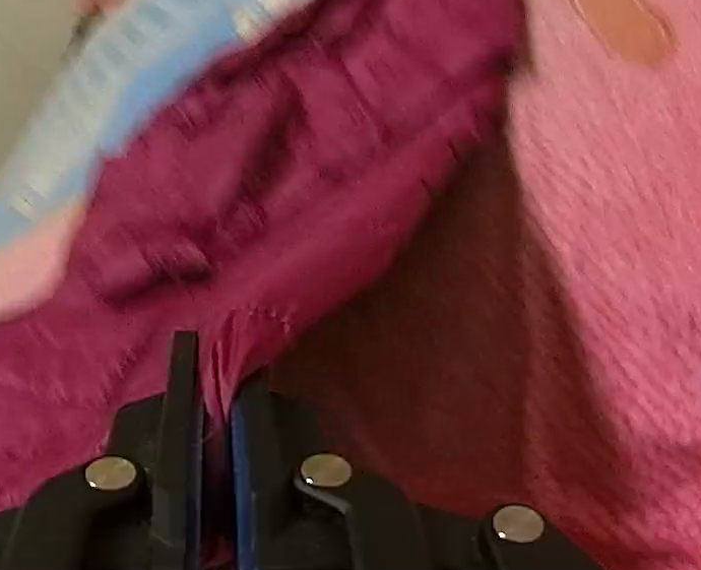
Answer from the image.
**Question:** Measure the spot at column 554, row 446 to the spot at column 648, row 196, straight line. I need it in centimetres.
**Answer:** 10.4

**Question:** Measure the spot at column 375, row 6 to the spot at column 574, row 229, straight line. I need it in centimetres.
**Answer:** 19.5

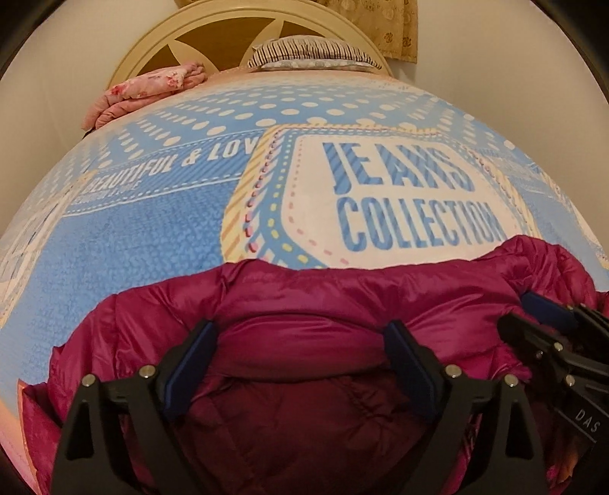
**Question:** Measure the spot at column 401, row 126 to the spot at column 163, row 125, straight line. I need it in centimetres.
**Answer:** 43.1

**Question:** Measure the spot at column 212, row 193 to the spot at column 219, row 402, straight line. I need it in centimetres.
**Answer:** 15.8

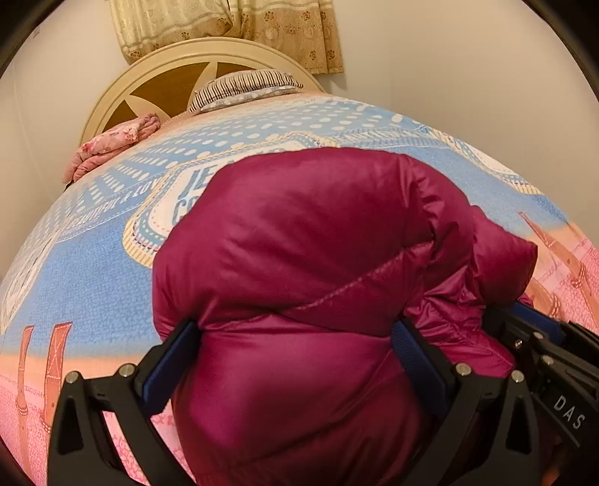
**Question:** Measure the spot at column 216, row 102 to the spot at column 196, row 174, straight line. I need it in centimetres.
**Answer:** 90.7

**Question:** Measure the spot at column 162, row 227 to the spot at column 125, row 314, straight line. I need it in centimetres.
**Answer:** 12.7

